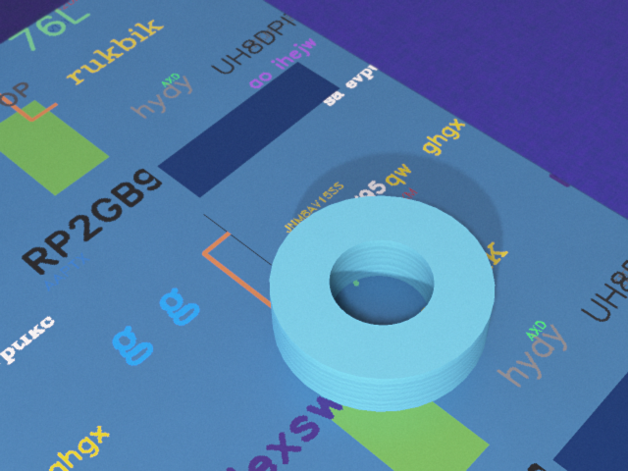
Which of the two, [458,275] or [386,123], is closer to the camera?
[458,275]

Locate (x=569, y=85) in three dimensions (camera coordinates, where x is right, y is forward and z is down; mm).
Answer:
(389, 1611, -227)

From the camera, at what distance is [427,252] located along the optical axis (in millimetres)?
329

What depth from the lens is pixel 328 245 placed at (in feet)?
1.089

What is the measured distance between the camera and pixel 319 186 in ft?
1.221

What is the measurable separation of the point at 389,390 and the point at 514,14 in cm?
149.7

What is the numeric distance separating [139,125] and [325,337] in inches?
5.03

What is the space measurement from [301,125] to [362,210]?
6.4cm

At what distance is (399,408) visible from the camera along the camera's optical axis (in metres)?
0.316

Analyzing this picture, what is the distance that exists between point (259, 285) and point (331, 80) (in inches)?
3.88

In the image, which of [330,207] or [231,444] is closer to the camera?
[231,444]

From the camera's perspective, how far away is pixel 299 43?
41.9cm

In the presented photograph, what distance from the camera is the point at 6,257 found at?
1.167ft

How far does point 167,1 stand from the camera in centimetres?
43.7

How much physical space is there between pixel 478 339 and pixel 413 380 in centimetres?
2.4

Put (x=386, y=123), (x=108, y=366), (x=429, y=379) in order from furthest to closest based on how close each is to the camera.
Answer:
(x=386, y=123) → (x=108, y=366) → (x=429, y=379)

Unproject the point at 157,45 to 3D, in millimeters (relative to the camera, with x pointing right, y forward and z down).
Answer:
(-62, 420, -75)

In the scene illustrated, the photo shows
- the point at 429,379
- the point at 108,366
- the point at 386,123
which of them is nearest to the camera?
the point at 429,379

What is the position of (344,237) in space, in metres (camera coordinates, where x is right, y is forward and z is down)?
(0.010, 0.334, 0.001)

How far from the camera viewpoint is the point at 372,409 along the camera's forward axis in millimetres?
316

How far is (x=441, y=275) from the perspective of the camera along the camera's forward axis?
1.063 ft
